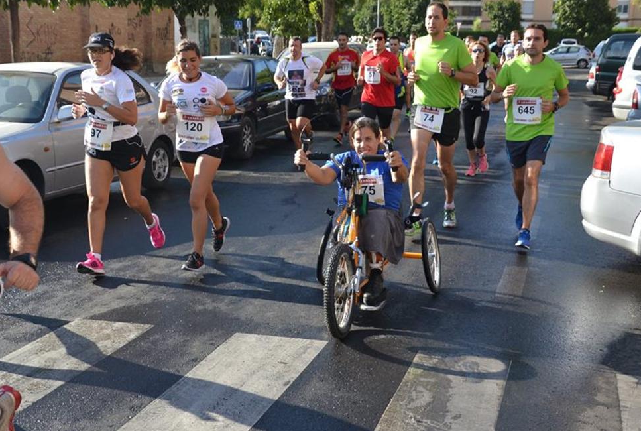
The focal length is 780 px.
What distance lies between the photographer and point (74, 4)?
13.9 metres

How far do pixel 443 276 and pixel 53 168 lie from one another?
4.29 m

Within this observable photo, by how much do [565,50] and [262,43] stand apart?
2153 centimetres

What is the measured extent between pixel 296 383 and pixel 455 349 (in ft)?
3.73

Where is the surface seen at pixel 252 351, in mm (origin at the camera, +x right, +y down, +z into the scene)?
(-433, 860, 4950)

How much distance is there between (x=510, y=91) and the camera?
7.39 metres

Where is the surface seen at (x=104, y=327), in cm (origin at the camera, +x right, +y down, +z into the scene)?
(-148, 77, 535)

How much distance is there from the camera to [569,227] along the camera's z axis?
835cm

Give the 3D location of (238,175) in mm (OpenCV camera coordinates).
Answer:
(-1197, -584, 11385)

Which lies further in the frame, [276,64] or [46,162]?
[276,64]

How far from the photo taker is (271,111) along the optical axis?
45.1ft

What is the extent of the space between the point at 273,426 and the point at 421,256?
2.25 meters

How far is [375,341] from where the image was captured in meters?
5.12

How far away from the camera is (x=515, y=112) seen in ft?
24.2

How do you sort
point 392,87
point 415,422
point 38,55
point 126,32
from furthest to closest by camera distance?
1. point 126,32
2. point 38,55
3. point 392,87
4. point 415,422

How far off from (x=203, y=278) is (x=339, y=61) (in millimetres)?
8420

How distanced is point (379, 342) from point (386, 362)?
0.33 metres

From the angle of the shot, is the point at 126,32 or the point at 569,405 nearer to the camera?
the point at 569,405

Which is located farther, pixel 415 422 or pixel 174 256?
pixel 174 256

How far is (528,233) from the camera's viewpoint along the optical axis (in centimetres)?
743

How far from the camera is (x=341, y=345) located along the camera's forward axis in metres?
5.03

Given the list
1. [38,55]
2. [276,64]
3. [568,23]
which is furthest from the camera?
[568,23]

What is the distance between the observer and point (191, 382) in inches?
176
